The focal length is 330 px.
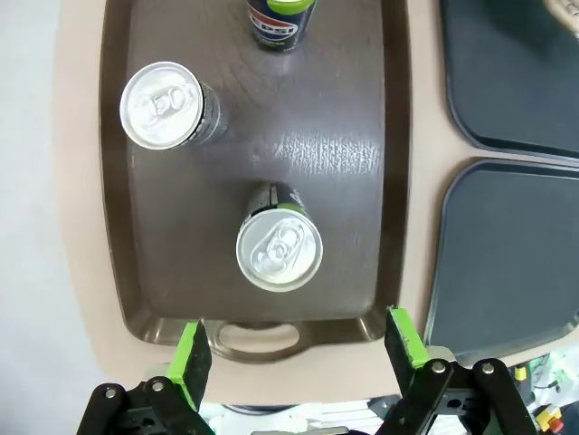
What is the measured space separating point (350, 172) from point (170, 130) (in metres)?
0.18

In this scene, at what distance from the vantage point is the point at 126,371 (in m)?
0.36

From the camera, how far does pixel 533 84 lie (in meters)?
0.28

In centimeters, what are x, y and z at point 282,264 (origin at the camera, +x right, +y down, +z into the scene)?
(-0.8, 1.8, 19.4)

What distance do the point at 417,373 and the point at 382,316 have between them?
0.25 metres

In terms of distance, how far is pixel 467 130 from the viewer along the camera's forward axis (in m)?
0.30

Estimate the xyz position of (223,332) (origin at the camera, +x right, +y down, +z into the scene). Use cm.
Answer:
(-7.9, 10.5, 33.6)

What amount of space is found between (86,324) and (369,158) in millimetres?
376

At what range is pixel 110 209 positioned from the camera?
0.28m

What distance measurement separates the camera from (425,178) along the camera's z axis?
0.31m

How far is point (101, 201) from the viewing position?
0.963 ft

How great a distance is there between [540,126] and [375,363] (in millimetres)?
357

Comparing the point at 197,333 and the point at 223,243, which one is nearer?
the point at 197,333

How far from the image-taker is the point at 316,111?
28.3cm

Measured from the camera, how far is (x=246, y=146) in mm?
287

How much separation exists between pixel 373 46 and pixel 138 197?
26.8 centimetres

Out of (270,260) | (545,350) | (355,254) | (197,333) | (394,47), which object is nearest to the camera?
(197,333)

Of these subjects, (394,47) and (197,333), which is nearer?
(197,333)

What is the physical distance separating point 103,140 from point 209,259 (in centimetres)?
15.6

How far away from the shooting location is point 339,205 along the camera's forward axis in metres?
0.31

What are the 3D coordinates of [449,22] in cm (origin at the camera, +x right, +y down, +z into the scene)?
(15.9, -22.0, 26.3)

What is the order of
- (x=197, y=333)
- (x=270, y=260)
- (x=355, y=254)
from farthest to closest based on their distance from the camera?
(x=355, y=254) > (x=270, y=260) > (x=197, y=333)
